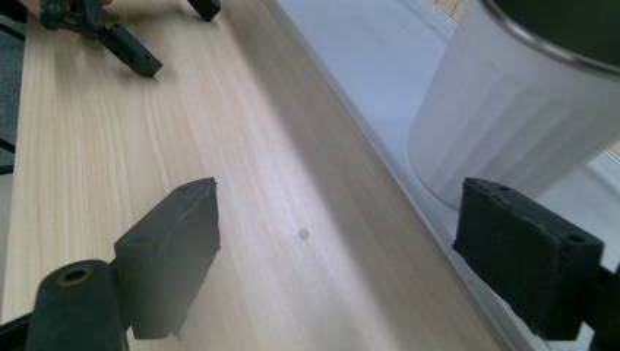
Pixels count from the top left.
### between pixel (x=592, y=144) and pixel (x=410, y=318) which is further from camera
Pixel (x=410, y=318)

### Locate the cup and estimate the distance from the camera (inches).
(x=527, y=110), 5 inches

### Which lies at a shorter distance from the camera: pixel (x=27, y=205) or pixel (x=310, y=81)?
Pixel (x=27, y=205)

